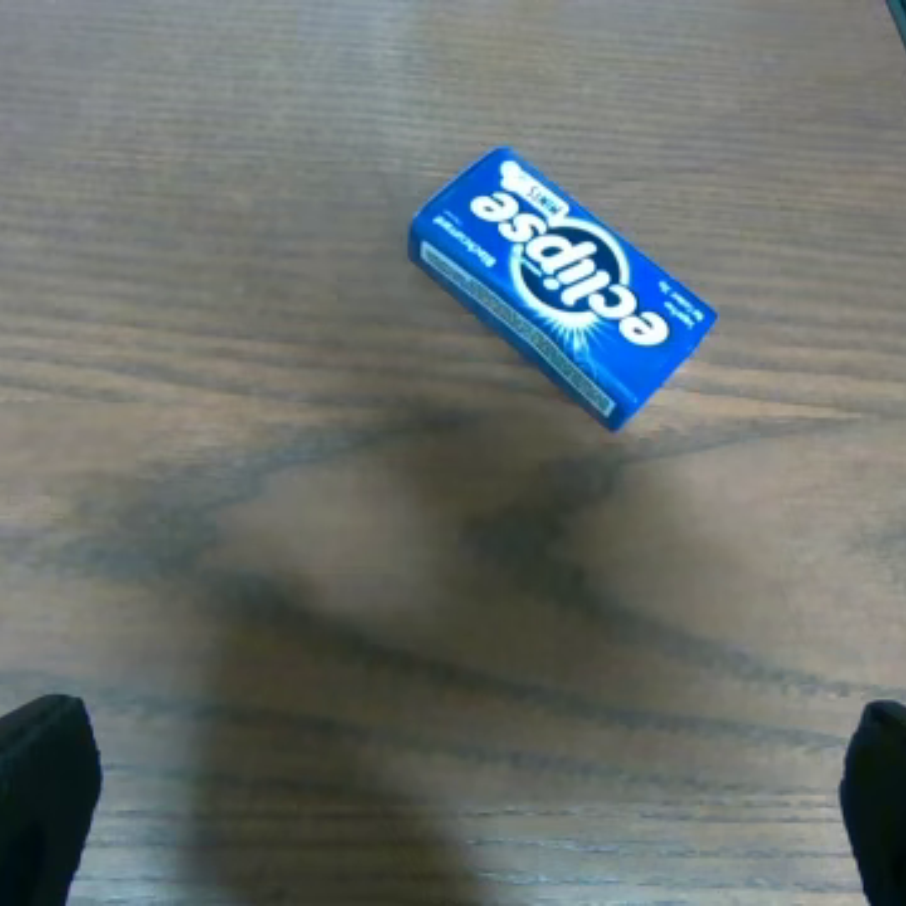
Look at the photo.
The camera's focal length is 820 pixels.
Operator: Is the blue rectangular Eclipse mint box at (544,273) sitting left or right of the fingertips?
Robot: From what I can see, right.
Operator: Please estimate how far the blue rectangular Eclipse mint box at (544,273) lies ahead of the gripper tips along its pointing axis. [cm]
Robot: 13.8 cm in the pointing direction.
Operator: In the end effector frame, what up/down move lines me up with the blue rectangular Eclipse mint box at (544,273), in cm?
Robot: Offset is 2.2 cm up.
